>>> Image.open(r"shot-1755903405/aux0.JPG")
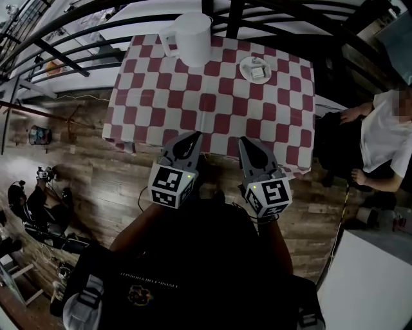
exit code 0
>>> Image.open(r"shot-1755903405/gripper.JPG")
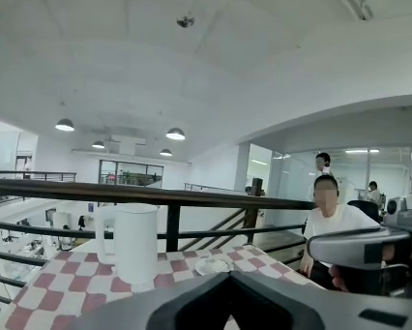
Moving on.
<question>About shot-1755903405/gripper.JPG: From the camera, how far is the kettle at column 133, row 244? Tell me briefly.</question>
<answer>Estimated at 1.2 ft.</answer>
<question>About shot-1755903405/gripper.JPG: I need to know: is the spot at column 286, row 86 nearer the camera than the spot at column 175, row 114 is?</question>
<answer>Yes</answer>
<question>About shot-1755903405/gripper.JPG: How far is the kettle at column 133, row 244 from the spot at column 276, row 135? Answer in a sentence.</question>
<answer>That's roughly 10.5 ft.</answer>
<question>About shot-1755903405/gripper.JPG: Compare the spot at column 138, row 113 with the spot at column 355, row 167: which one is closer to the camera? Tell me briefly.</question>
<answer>The spot at column 355, row 167.</answer>
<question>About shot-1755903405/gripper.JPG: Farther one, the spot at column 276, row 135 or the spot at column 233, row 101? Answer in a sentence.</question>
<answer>The spot at column 233, row 101 is deeper.</answer>
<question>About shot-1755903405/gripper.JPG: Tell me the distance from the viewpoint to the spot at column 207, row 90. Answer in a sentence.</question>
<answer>The depth is 12.2 ft.</answer>
